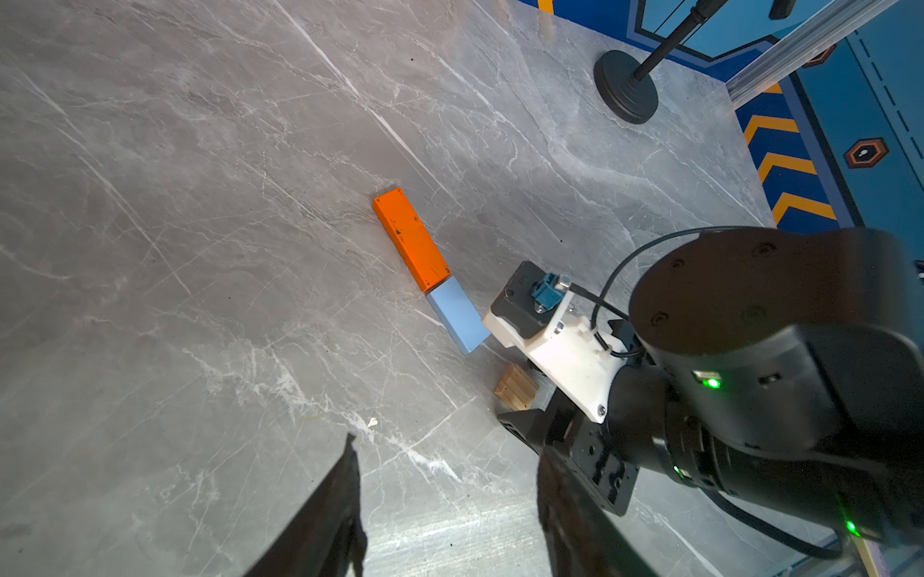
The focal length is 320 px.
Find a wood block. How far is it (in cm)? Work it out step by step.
Pixel: (518, 389)
Endpoints: (500, 379), (534, 399)
Size in the image = √((534 - 500)² + (399 - 379)²) = 39 px
Physical size ≈ 3.5 cm
Distance = focal length · physical size / size in the image = 320 · 3.5 / 39 = 28.7 cm
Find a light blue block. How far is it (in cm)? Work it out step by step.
Pixel: (447, 297)
Endpoints: (439, 285), (478, 345)
Size in the image = √((478 - 439)² + (345 - 285)²) = 72 px
Physical size ≈ 6.0 cm
Distance = focal length · physical size / size in the image = 320 · 6.0 / 72 = 26.7 cm
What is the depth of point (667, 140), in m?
0.51
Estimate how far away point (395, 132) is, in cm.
32.9
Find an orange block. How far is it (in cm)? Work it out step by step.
Pixel: (412, 239)
Endpoints: (385, 194), (438, 284)
Size in the image = √((438 - 385)² + (284 - 194)²) = 104 px
Physical size ≈ 9.0 cm
Distance = focal length · physical size / size in the image = 320 · 9.0 / 104 = 27.7 cm
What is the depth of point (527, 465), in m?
0.29
